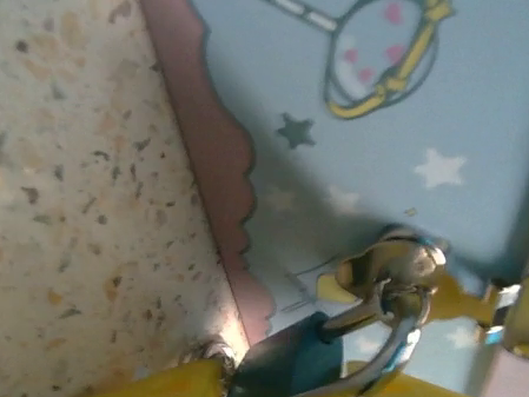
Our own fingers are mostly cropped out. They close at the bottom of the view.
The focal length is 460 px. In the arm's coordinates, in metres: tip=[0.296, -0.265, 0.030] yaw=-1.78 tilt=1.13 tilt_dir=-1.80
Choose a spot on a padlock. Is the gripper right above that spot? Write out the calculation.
Padlock: pixel (271, 395)
Where the gripper would land: (250, 373)
Gap right in the image: about -0.007 m, after correcting for the viewing angle (in raw pixels, the point is right of the landing spot)
Gap up in the image: about 0.006 m, after correcting for the viewing angle (in raw pixels, the point is below the landing spot)
Image right, in the arm's axes = (cos(yaw), sin(yaw)) = (cos(-1.78), sin(-1.78)) = (-0.208, -0.978)
Image up, in the arm's axes = (-sin(yaw), cos(yaw)) = (0.978, -0.208)
Move = gap right * image right + gap up * image up = -0.007 * (-0.208, -0.978) + 0.006 * (0.978, -0.208) = (0.007, 0.006) m
New position = tip + move = (0.296, -0.265) + (0.007, 0.006) = (0.303, -0.259) m
Length of the move = sqrt(0.007^2 + 0.006^2) = 0.009 m
Lined up (within 0.02 m)? 0.009 < 0.02, so yes
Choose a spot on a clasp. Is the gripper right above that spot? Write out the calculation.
Clasp: pixel (391, 270)
Where the gripper would land: (250, 373)
Gap right in the image: about 0.012 m
Gap up in the image: about 0.026 m
Image right, in the arm's axes = (cos(yaw), sin(yaw)) = (cos(-1.78), sin(-1.78)) = (-0.208, -0.978)
Image up, in the arm's axes = (-sin(yaw), cos(yaw)) = (0.978, -0.208)
Move = gap right * image right + gap up * image up = 0.012 * (-0.208, -0.978) + 0.026 * (0.978, -0.208) = (0.023, -0.017) m
New position = tip + move = (0.296, -0.265) + (0.023, -0.017) = (0.319, -0.282) m
Length of the move = sqrt(0.023^2 + (-0.017)^2) = 0.029 m
Lined up (within 0.02 m)? 0.029 >= 0.02, so no
